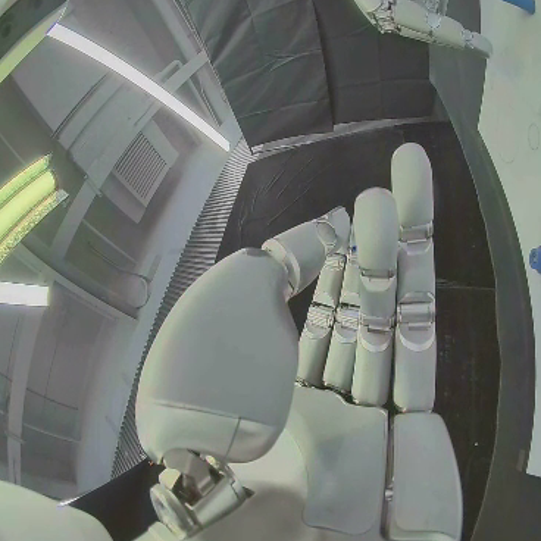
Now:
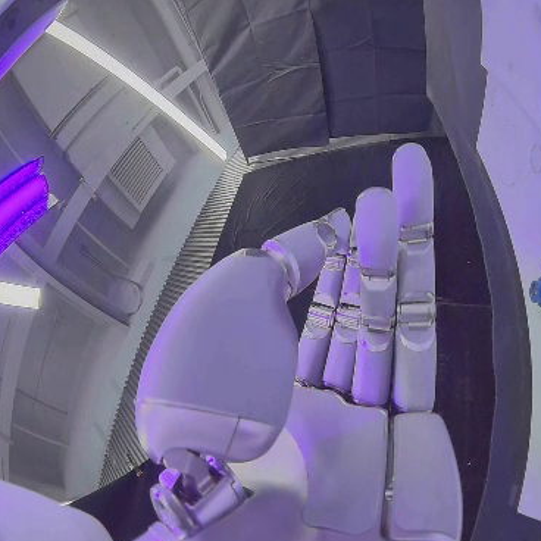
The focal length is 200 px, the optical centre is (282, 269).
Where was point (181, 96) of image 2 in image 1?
[182, 89]
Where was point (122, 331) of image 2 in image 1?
[131, 325]
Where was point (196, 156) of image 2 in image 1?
[199, 148]
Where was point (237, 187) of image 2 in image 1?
[241, 177]
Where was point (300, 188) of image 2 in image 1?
[305, 176]
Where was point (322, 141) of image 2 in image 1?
[326, 128]
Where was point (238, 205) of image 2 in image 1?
[243, 194]
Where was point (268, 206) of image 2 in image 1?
[273, 194]
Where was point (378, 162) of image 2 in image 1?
[383, 148]
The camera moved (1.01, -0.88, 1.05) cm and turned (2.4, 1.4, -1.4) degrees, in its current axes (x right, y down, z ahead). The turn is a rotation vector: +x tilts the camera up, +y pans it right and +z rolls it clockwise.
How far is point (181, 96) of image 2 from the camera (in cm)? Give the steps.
In image 1: (182, 89)
Lens distortion: too large to triangulate
Estimated depth ≈ 170.1 cm
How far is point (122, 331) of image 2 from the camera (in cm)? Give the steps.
In image 1: (131, 325)
Lens distortion: too large to triangulate
Estimated depth ≈ 113.7 cm
